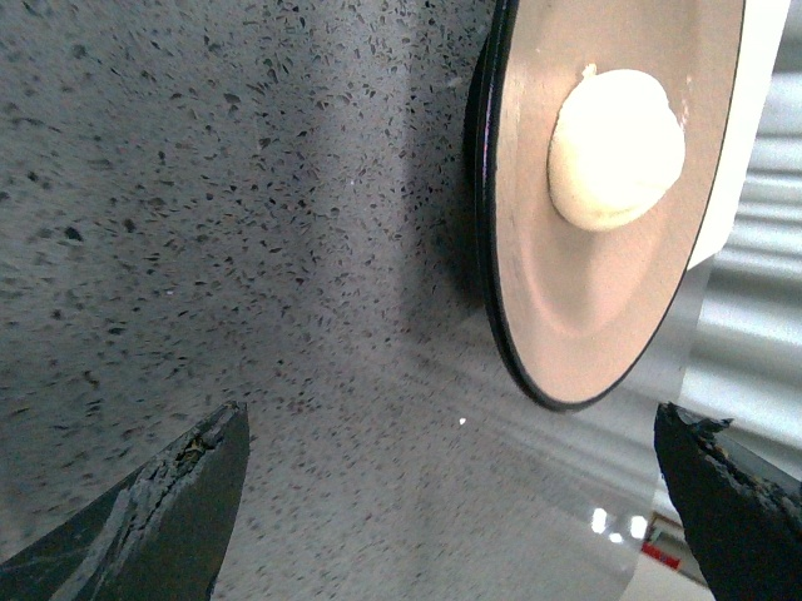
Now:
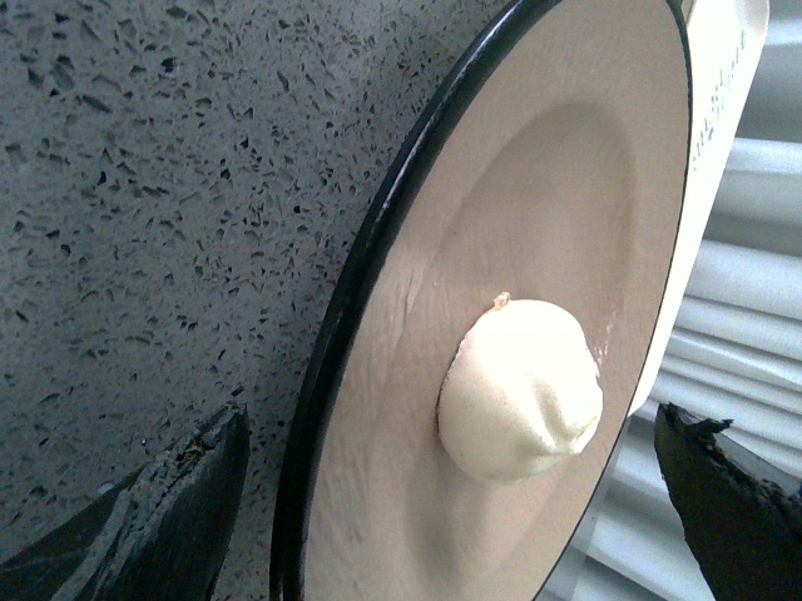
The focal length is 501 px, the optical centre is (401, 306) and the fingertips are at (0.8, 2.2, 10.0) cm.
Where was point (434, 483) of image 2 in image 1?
[551, 236]
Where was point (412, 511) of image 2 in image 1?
[537, 256]
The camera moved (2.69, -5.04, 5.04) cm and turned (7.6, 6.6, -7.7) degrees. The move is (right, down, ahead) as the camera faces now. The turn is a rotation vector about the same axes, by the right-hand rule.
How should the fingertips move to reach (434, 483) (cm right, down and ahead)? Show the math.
Same point in image 1: (551, 236)
Lens distortion: small
Corrected for the turn = (551, 236) rotated by (-7.6, -6.6, 7.7) degrees = (493, 320)
Shift in y = 320 - 483 = -163 px
Pixels from centre = 320 - 306 = 14 px
Depth = (focal length * move down - pixels from centre * move ahead) / shift = (501 * (-5.04) - 14 * 5.04) / (-163) = (-2525.04 - 70.56) / (-163) = -2595.6 / (-163) = 15.9 cm
Right of the camera = (x - centre x) * depth / focal length = (434 - 401) * 15.9 / 501 = 1.0 cm
Down from the camera = (y - centre y) * depth / focal length = (483 - 306) * 15.9 / 501 = 5.6 cm
From the fingertips = (right, down, depth) - fingertips = (1.0, 5.6, 15.9) - (0.8, 2.2, 10.0) = (0.2, 3.4, 5.9) cm
Is that point where the fingertips would close? no
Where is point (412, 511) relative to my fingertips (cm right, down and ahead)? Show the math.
Same point in image 1: (537, 256)
Lens distortion: small
Corrected for the turn = (537, 256) rotated by (-7.6, -6.6, 7.7) degrees = (477, 337)
Shift in y = 337 - 511 = -174 px
Pixels from centre = 337 - 306 = 31 px
Depth = (focal length * move down - pixels from centre * move ahead) / shift = (501 * (-5.04) - 31 * 5.04) / (-174) = (-2525.04 - 156.24) / (-174) = -2681.28 / (-174) = 15.4 cm
Right of the camera = (x - centre x) * depth / focal length = (412 - 401) * 15.4 / 501 = 0.3 cm
Down from the camera = (y - centre y) * depth / focal length = (511 - 306) * 15.4 / 501 = 6.3 cm
From the fingertips = (right, down, depth) - fingertips = (0.3, 6.3, 15.4) - (0.8, 2.2, 10.0) = (-0.5, 4.1, 5.4) cm
Is that point where the fingertips would close? no
